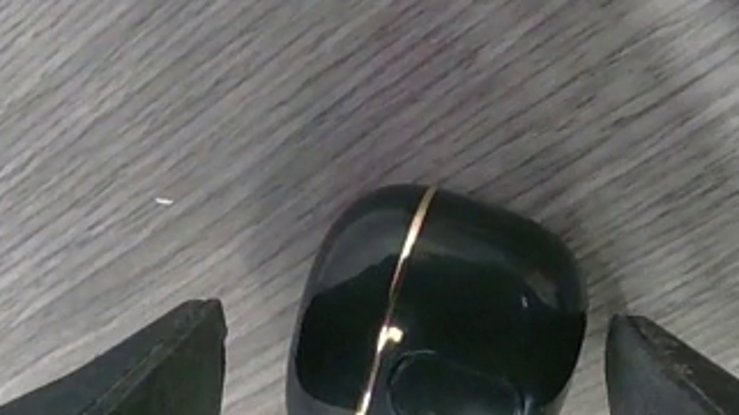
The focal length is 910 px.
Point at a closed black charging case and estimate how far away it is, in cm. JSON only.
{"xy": [433, 342], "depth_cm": 13.6}
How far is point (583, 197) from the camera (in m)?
0.15
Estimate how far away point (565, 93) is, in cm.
14.3
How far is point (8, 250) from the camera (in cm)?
17.2
